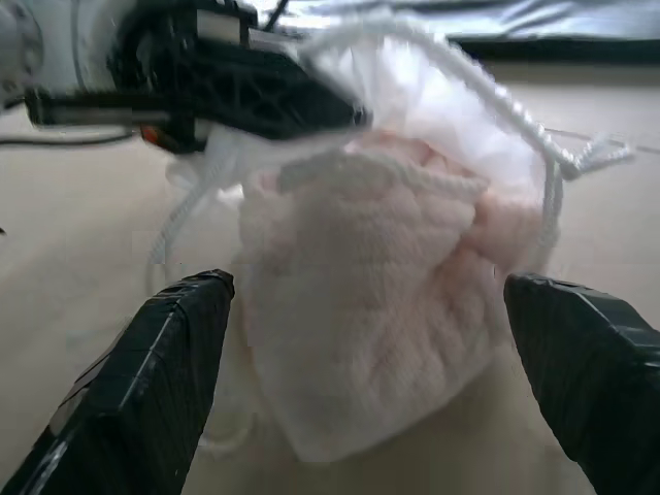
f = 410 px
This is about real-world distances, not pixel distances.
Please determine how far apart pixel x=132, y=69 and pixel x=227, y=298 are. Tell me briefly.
Approximately 9.7 centimetres.
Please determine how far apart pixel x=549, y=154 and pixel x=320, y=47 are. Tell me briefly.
Approximately 6.7 centimetres.
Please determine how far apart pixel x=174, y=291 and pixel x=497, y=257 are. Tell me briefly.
Approximately 8.9 centimetres.
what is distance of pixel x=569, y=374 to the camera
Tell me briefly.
Looks like 7.3 centimetres.
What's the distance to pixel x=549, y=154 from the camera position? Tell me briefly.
I'd estimate 10.0 centimetres.
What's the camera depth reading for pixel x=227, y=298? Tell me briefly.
It's roughly 9.5 centimetres from the lens.
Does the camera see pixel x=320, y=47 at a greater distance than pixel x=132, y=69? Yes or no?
No.
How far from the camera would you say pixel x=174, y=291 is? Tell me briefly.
That's 8.1 centimetres.
